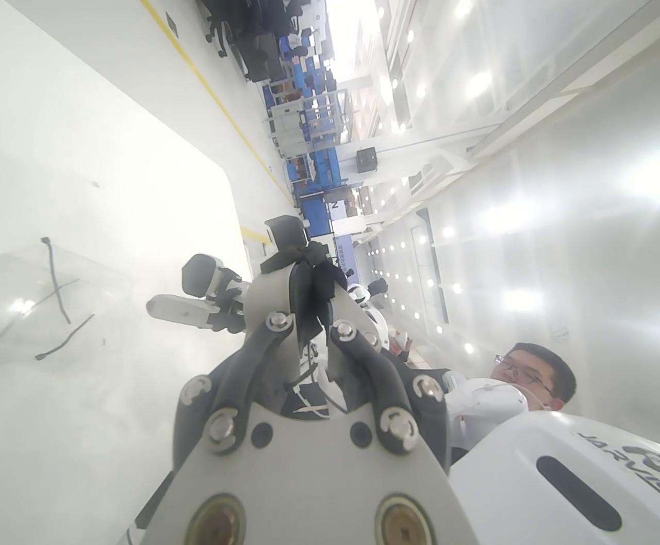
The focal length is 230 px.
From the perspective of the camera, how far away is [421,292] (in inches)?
251.93

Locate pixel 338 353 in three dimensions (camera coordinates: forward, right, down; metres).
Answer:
(0.088, 0.008, 0.032)

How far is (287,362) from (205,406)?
0.101 ft

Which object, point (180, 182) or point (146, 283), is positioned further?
point (180, 182)

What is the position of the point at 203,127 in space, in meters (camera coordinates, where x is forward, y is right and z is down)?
(2.126, -1.055, -1.320)

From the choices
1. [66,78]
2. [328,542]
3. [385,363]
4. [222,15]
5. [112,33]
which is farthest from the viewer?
[222,15]

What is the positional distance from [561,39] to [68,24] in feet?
15.998

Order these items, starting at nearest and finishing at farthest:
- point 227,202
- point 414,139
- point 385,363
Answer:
point 385,363 → point 227,202 → point 414,139

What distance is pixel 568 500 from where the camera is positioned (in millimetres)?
225

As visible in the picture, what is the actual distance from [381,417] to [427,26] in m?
6.588

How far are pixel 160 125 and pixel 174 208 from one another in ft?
0.588

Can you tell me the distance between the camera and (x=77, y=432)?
0.234m

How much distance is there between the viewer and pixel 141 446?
29.6 centimetres

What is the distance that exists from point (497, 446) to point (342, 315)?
1.233 ft

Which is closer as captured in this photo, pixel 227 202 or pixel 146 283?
pixel 146 283

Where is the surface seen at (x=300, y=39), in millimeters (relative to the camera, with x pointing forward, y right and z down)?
(3463, -249, -3478)

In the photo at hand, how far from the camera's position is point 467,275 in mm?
4936

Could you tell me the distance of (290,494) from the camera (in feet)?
0.162

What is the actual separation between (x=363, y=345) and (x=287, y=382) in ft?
0.115

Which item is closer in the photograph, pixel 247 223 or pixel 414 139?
pixel 247 223

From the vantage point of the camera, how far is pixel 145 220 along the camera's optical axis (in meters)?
0.386

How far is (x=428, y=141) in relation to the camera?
4511 mm

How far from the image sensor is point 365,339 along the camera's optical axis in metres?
0.087
